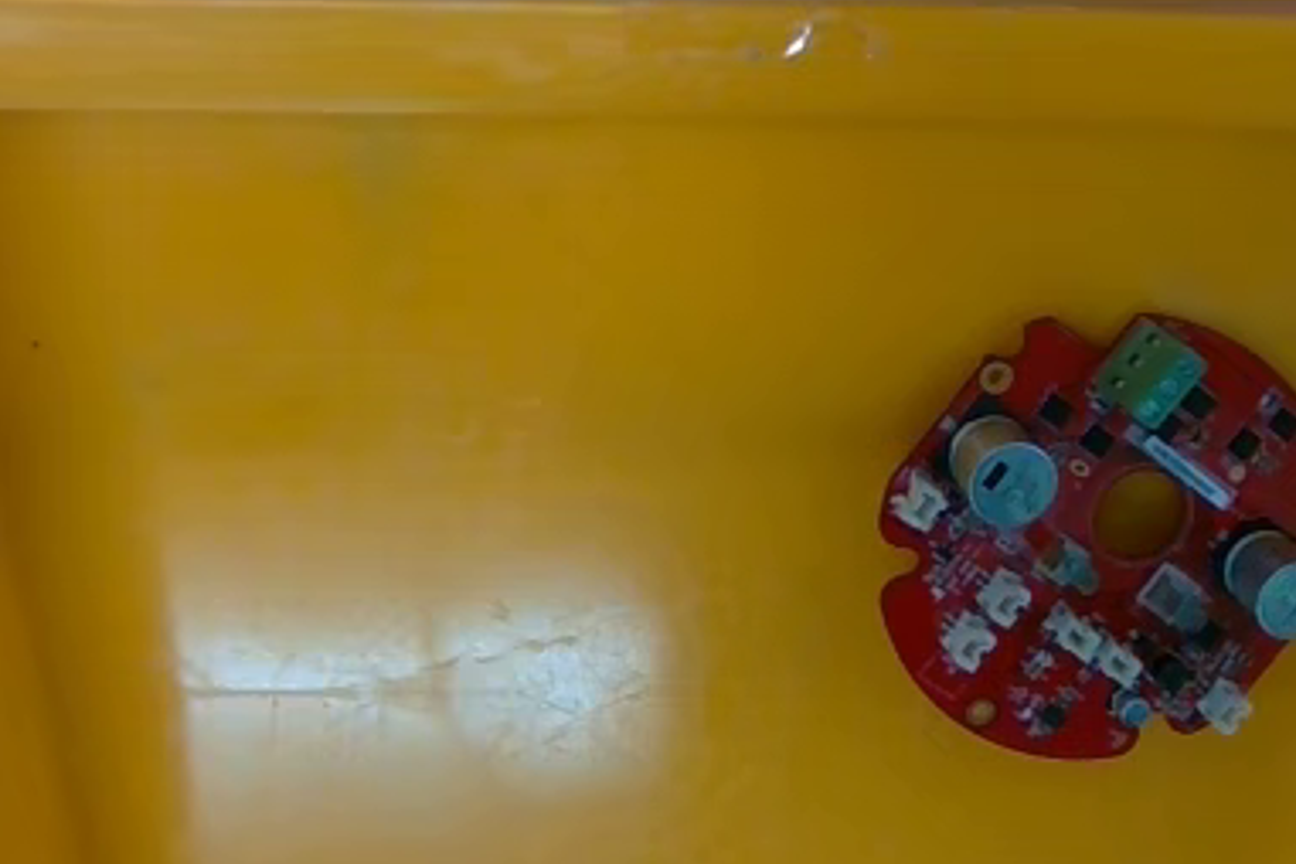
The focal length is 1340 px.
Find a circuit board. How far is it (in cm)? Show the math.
Pixel: (1025, 593)
Edges: (962, 721), (1264, 362)
Apparent span = √((1264 - 962)² + (721 - 362)²) = 469 px
True span ≈ 9.1 cm
Distance from the camera = focal length × true span / apparent span = 1340 × 9.1 / 469 = 26.0 cm
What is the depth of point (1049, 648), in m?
0.257
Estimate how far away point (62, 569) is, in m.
0.258
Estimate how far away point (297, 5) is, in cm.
15.8
